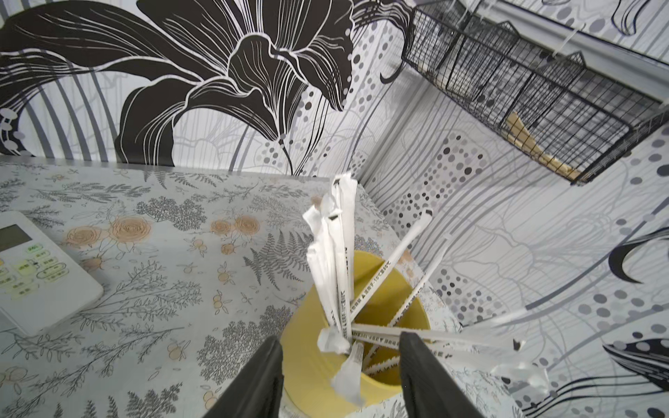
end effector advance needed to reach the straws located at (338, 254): 6.4 cm
